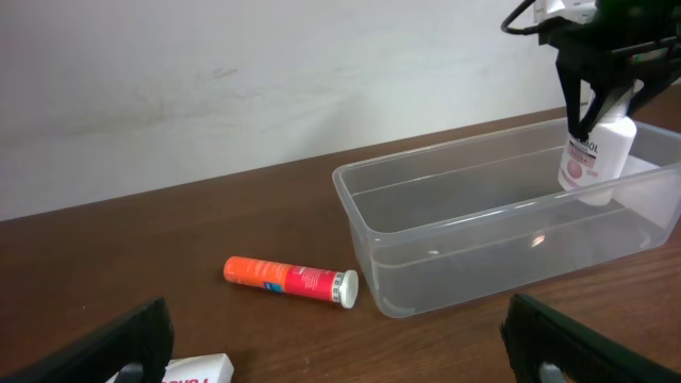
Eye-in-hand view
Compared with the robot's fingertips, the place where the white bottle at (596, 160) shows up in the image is higher.
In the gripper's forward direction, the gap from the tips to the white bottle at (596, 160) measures 239mm.
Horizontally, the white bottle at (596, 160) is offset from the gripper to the right.
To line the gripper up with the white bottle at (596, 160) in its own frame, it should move 246mm right and 45mm down.
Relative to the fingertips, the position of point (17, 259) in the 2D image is higher.
